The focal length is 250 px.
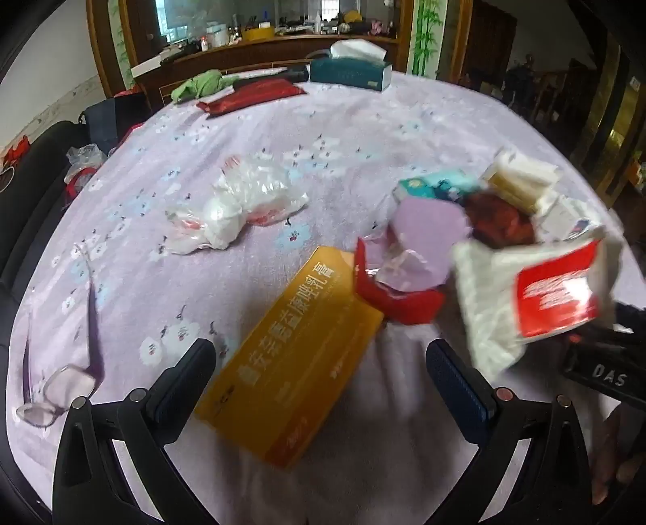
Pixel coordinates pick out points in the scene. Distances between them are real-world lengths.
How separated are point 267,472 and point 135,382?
0.094 metres

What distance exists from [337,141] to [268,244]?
0.495 feet

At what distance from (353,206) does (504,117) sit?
541 millimetres

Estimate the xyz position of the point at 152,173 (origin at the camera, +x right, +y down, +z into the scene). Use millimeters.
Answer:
(-198, -111, 224)

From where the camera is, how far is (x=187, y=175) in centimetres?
21.4

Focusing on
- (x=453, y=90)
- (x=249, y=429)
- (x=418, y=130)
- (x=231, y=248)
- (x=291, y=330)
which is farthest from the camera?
(x=453, y=90)

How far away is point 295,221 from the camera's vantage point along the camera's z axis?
0.173m

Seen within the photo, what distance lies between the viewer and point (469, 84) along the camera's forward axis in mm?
2823

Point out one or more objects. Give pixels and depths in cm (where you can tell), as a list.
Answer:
- crumpled clear plastic bag [238,206]
- green cloth [198,82]: 35.3 cm
- lilac flowered cloth [331,133]: 25.0 cm
- torn red wrapper [398,297]: 10.6 cm
- teal tissue box [351,72]: 35.1 cm
- yellow carton [291,355]: 9.8 cm

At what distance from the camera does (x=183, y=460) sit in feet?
0.279

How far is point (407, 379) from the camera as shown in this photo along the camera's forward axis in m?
0.112

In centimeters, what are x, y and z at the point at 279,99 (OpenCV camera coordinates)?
(-6.9, -27.1, 32.8)

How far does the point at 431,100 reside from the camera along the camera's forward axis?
1.187 feet

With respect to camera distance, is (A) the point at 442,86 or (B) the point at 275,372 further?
(A) the point at 442,86

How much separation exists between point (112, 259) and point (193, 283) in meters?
0.100

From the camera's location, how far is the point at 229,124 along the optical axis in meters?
0.279

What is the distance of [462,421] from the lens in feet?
0.217

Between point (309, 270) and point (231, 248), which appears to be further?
point (231, 248)
